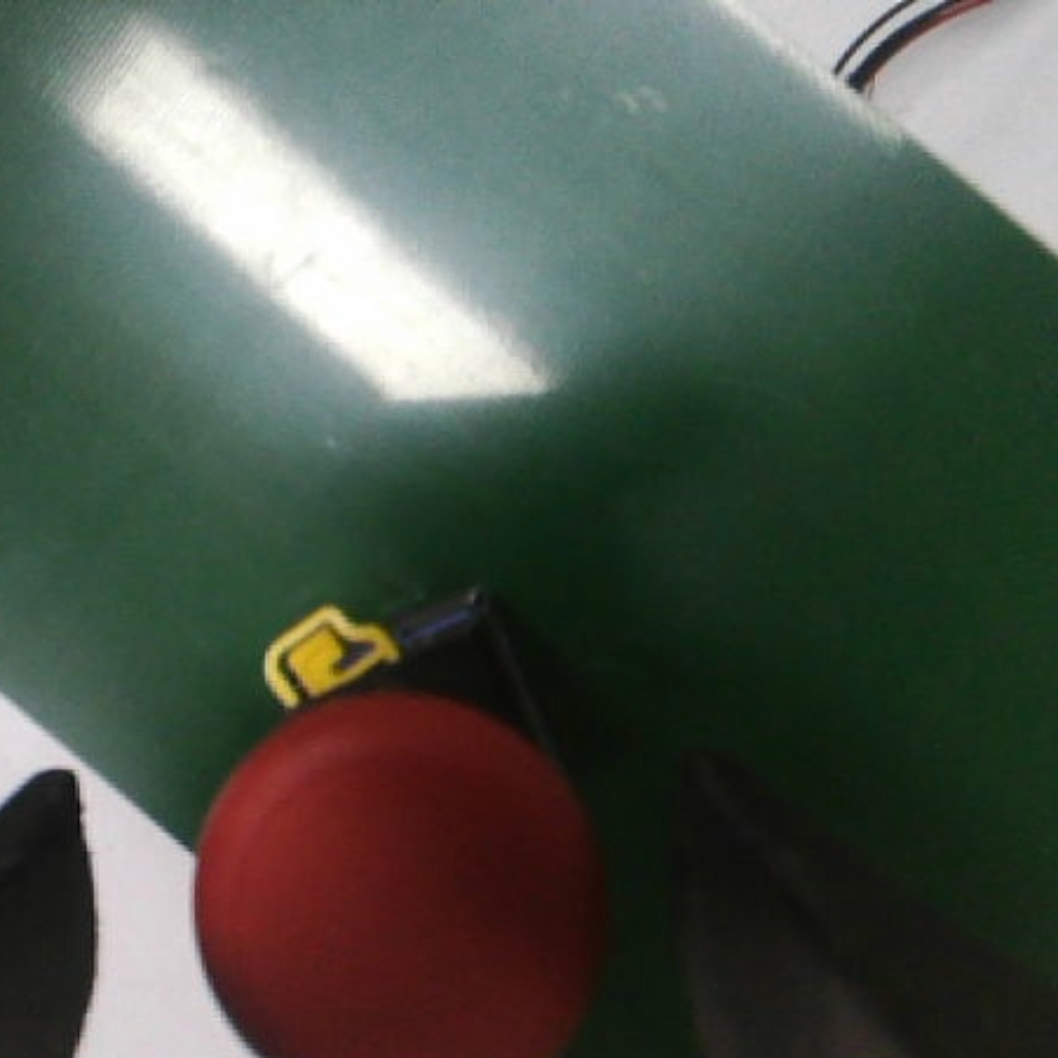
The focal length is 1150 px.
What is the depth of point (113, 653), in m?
0.184
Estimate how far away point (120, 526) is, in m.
0.182
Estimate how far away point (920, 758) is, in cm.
17.0
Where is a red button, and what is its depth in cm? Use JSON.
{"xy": [397, 901], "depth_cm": 10.7}
